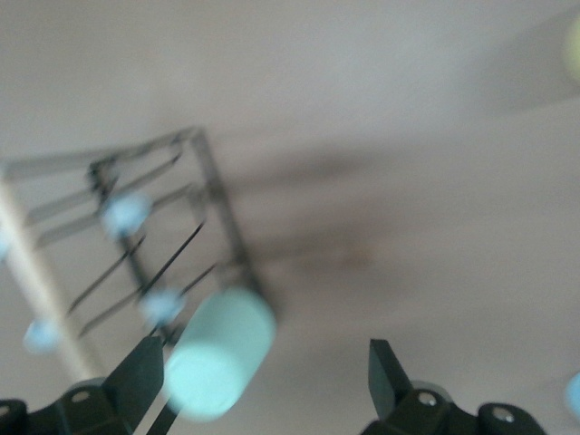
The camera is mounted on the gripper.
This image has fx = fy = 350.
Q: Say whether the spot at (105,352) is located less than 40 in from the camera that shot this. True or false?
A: true
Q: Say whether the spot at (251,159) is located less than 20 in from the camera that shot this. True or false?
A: true
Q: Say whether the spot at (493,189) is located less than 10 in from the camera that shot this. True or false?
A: false
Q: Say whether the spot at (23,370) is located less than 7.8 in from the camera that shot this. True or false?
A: false
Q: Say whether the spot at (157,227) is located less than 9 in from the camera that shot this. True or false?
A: false
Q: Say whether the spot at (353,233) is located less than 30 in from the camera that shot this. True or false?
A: true
